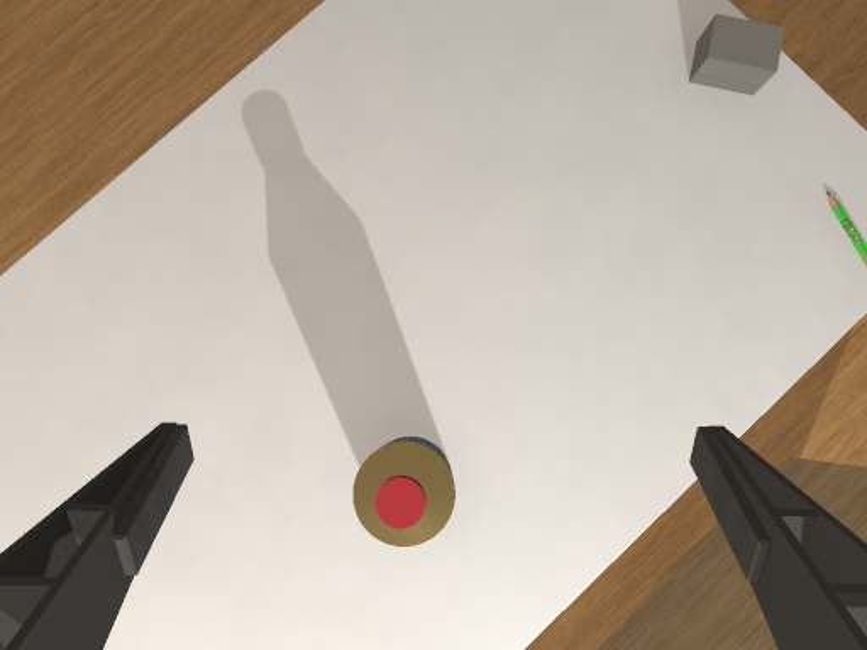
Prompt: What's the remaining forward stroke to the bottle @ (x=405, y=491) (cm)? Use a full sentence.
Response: Projected onto the approach axis, the distance from the fingertips to the bottle @ (x=405, y=491) comes to 20.2 cm.

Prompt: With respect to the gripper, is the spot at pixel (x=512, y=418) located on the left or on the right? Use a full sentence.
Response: In this image, the spot at pixel (x=512, y=418) sits on the gripper's right.

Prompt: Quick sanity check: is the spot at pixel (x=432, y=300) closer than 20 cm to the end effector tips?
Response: No

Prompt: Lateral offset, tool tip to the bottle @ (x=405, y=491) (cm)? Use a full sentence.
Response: The left/right displacement of the bottle @ (x=405, y=491) relative to the tool tip is 2.1 cm to the left.

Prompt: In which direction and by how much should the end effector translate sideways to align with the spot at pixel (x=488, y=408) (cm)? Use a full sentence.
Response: The side-to-side move that centers the gripper on the spot at pixel (x=488, y=408) is 4.0 cm to the right.

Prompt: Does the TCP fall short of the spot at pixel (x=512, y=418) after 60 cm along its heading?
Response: No

